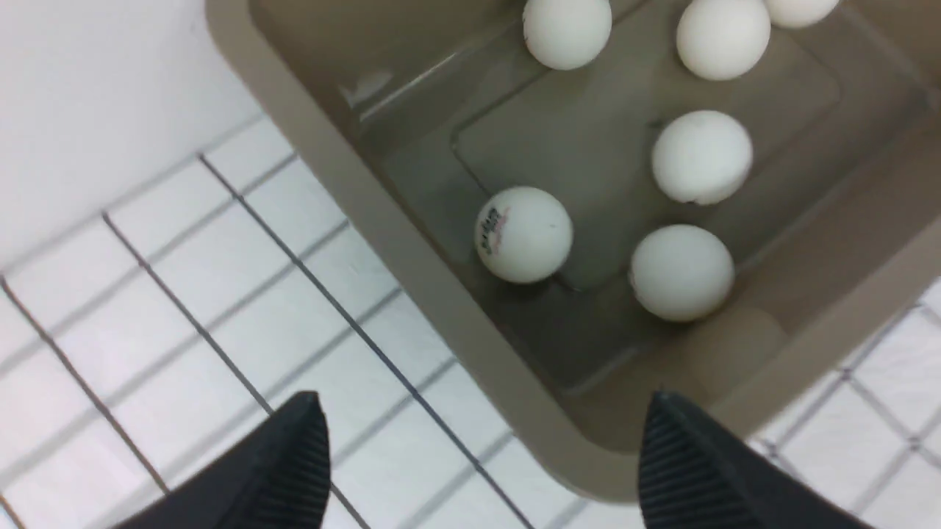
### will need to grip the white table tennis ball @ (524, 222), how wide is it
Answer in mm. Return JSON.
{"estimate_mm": 39}

